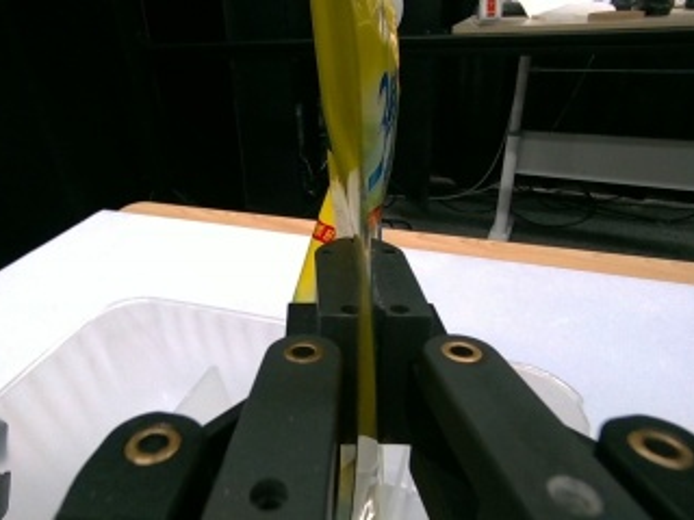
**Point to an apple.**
apple not found

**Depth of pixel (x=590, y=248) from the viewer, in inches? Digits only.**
65.0

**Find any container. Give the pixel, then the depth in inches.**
(x=124, y=367), 9.7 in

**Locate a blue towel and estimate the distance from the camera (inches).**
not in this picture

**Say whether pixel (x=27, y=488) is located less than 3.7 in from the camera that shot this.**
no

